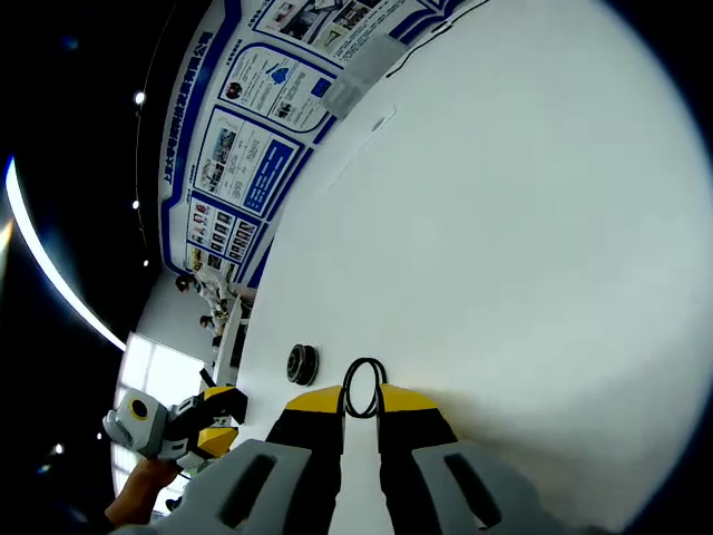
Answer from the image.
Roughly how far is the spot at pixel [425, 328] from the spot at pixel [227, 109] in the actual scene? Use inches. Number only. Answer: 97.3
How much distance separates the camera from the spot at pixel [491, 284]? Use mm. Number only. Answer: 104
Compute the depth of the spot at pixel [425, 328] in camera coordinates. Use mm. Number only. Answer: 130
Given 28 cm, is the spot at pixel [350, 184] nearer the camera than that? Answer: no
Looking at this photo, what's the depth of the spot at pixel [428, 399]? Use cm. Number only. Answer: 9.3
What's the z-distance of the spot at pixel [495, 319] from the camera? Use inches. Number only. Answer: 3.8
